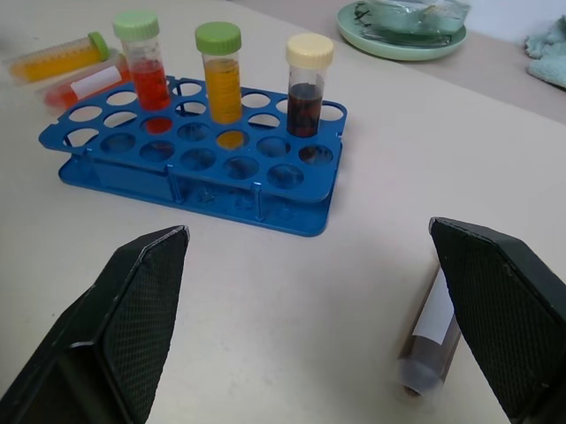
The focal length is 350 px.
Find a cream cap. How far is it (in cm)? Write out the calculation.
Pixel: (309, 50)
Endpoints: (286, 51), (332, 51)
Apparent span = 332 - 286 = 46 px
Physical span: about 3.2 cm
Depth = focal length * physical span / apparent span = 350 * 3.2 / 46 = 24.3 cm
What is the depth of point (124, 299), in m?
0.063
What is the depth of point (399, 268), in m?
0.259
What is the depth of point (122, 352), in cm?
6.2
